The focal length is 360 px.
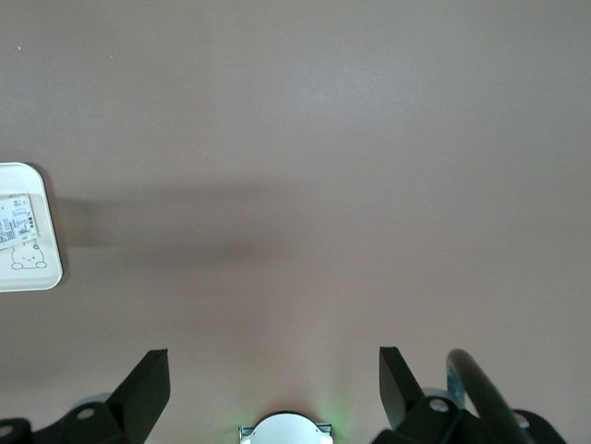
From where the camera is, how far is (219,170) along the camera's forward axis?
0.589 m

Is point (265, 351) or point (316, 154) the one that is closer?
point (316, 154)

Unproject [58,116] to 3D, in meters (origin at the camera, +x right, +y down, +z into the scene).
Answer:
(-0.378, -0.170, 0.560)

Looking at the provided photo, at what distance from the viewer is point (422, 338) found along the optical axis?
67.9 cm

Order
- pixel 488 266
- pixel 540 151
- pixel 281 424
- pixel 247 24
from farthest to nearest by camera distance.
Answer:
1. pixel 281 424
2. pixel 488 266
3. pixel 540 151
4. pixel 247 24

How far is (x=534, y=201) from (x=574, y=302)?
0.224m

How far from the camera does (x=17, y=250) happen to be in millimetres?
607

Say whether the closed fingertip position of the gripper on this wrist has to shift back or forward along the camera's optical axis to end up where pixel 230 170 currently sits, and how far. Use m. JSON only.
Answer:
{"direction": "forward", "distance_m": 0.426}

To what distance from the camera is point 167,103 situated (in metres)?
0.560

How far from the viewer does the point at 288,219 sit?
61.3 cm

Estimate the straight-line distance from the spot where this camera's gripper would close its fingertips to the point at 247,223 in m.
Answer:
0.459

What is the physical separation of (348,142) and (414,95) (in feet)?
0.415

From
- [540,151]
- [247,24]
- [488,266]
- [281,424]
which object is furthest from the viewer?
[281,424]

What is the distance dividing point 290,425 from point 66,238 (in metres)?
0.536

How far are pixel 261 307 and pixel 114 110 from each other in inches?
16.20

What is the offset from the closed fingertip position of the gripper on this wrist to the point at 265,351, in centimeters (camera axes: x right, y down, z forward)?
(-5.0, 18.2, 51.3)

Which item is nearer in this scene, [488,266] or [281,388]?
[488,266]

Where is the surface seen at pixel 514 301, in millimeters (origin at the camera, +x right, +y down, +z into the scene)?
(407, 145, 664)

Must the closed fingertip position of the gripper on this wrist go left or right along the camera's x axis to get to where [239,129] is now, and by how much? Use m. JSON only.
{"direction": "left", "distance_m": 0.082}

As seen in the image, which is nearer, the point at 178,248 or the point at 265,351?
the point at 178,248

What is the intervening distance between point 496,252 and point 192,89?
58.9 centimetres

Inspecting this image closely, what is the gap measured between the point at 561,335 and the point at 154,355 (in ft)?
2.625

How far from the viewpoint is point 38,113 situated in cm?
55.8

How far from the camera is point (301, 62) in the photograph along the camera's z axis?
55.0 cm

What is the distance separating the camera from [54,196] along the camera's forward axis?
592 millimetres

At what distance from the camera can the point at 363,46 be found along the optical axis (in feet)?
1.794

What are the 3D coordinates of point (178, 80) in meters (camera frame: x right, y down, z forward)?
(-0.185, -0.223, 0.552)
